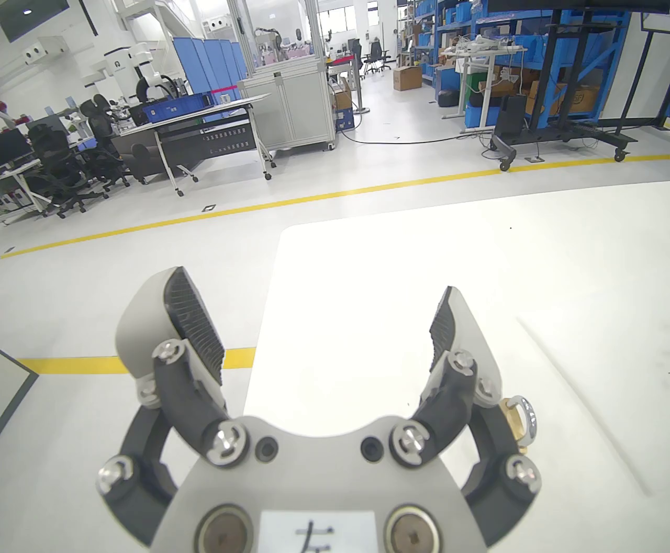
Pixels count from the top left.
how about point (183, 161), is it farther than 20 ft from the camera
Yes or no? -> no
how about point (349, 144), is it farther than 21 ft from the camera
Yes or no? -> no
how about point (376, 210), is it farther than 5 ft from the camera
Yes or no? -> yes
